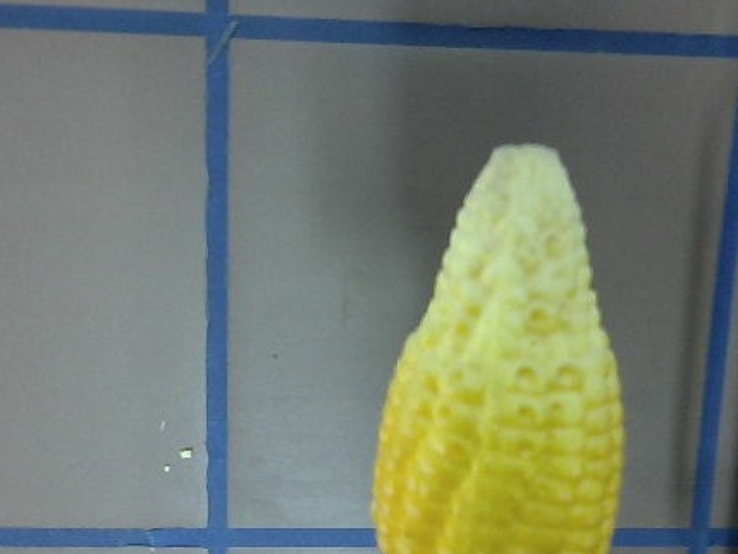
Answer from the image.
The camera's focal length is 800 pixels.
- How far apart are the spot at pixel (116, 339) and the spot at pixel (332, 451) in real space, point to point? (Unit: millimetres) Tell me briefly.
- Close to 117mm.
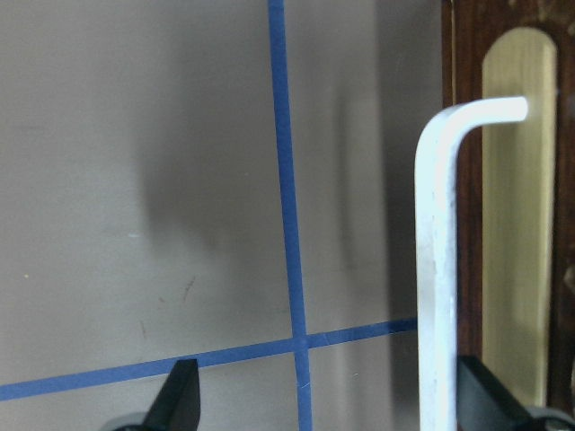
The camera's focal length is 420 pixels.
- How far apart are the handle at (436, 270) and the spot at pixel (119, 100) in real space, point to point? (Unit: millimetres) Tell me briefly.
- Close to 204mm.
